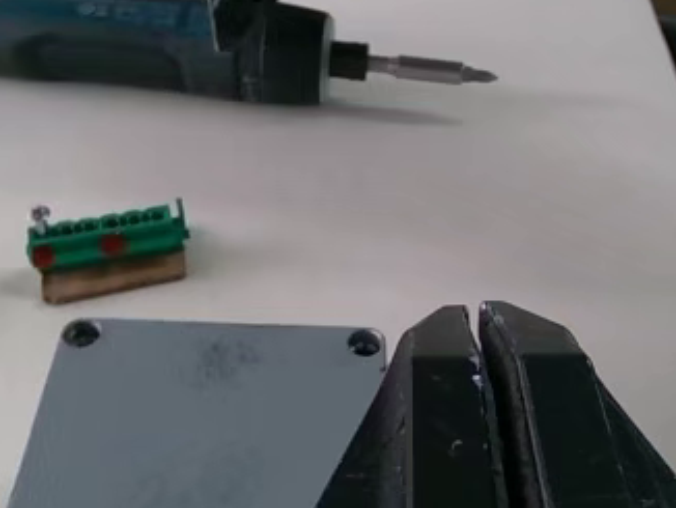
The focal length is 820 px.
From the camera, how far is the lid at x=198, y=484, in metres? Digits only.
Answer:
0.149
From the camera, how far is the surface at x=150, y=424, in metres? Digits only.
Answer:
0.157
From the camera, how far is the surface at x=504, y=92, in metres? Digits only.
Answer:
0.340
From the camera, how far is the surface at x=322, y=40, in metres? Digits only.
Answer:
0.307
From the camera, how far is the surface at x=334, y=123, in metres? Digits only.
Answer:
0.328
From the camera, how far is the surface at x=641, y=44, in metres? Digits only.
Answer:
0.369
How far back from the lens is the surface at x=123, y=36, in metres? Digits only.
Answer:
0.313
